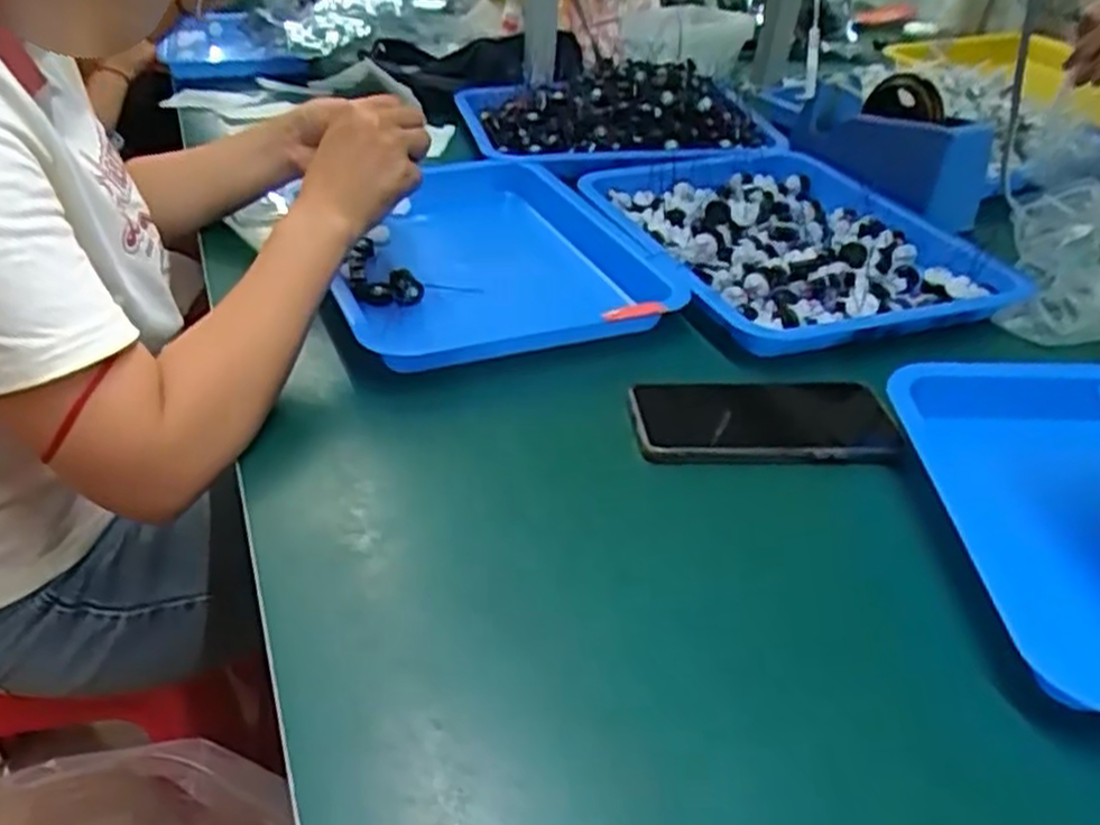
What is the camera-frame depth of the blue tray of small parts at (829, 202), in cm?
77.0
